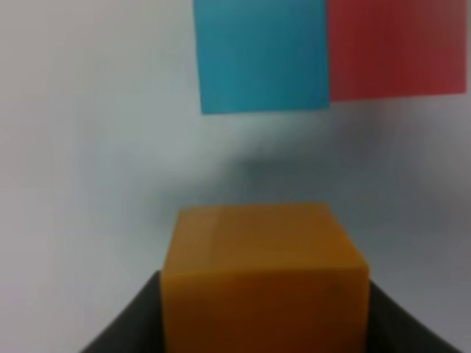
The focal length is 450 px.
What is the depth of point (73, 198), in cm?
19.7
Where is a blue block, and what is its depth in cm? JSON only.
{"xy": [261, 51], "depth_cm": 17.6}
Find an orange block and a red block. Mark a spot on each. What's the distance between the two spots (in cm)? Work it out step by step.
Orange block: at (265, 279), depth ≈ 10.4 cm
Red block: at (397, 48), depth ≈ 17.1 cm
Offset in the image plane ≈ 9.0 cm
Depth offset = 17.1 - 10.4 = 6.7 cm
Total distance = sqrt(offset in the image plane^2 + depth offset^2) = sqrt(9.0^2 + 6.7^2) = 11.2 cm
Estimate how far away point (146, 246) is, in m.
0.20
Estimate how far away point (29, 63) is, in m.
0.19
